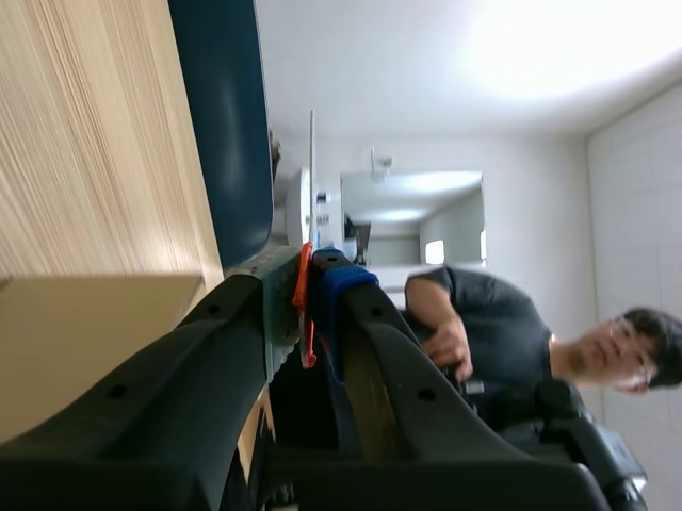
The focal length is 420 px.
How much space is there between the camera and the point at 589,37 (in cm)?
160.2

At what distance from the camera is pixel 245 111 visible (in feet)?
1.865

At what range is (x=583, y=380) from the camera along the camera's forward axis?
1019mm

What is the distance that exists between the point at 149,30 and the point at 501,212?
2.580 meters

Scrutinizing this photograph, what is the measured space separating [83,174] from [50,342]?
0.496 ft

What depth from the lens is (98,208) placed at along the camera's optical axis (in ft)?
0.993

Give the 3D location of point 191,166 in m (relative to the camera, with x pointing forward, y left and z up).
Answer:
(0.493, 0.185, 0.103)

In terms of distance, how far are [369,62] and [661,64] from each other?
49.92 inches

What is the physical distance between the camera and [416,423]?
0.061 meters

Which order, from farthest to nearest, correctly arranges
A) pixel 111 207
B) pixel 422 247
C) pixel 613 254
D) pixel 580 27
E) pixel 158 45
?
pixel 422 247 → pixel 613 254 → pixel 580 27 → pixel 158 45 → pixel 111 207

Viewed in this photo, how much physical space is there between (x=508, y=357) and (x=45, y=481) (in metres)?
1.108

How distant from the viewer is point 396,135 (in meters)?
2.693

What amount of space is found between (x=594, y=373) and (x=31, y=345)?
3.693ft

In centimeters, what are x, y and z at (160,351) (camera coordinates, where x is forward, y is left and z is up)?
(7.2, 3.3, -1.7)

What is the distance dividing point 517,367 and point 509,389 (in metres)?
0.056

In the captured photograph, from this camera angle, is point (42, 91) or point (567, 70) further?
point (567, 70)

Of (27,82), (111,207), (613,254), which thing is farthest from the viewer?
(613,254)

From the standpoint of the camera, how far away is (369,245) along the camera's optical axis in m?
3.121

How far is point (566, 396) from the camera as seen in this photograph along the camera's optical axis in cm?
91.5

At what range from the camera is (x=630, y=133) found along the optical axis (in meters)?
2.253

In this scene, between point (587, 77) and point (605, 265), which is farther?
point (605, 265)

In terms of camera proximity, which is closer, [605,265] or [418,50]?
[418,50]

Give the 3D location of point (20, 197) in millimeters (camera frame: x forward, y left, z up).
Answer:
(228, 181, 31)
